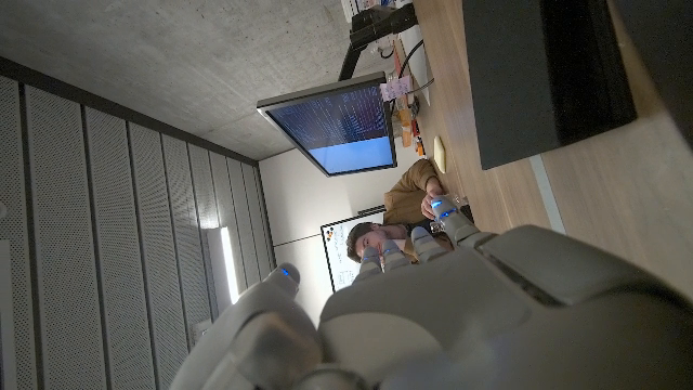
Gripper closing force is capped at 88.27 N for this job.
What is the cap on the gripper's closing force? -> The closing force is capped at 88.27 N.
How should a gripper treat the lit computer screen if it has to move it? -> Hold it by the frame or its arm and avoid pressing on the display.
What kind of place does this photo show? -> It shows an office-like room with a wooden desk and a concrete surface overhead.
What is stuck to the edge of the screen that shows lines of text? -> Pinkish sticky notes
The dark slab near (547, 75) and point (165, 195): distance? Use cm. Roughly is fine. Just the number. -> 185
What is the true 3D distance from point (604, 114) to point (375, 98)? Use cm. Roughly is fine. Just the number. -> 59
